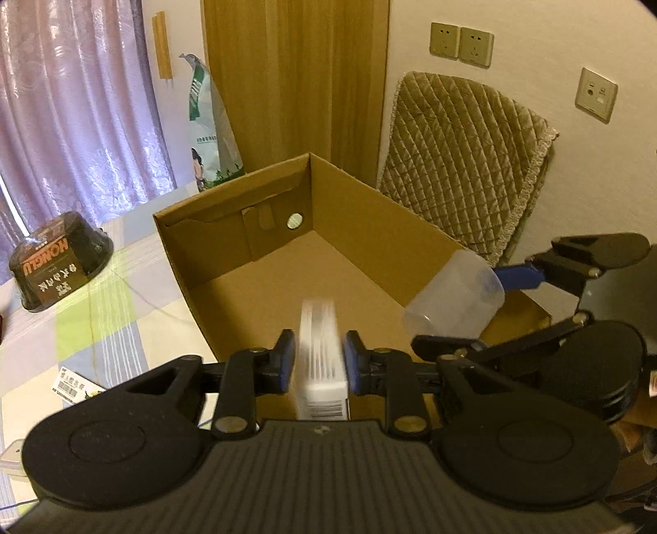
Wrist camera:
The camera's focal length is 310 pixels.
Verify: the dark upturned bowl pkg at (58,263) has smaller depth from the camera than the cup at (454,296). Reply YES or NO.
NO.

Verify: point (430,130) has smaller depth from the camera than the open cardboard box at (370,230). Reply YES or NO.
NO.

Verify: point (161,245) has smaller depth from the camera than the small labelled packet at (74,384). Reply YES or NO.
NO.

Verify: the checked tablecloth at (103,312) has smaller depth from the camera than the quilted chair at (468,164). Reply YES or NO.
YES.

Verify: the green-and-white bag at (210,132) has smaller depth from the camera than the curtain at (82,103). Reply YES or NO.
YES.

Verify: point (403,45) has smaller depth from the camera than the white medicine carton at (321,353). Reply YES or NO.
NO.

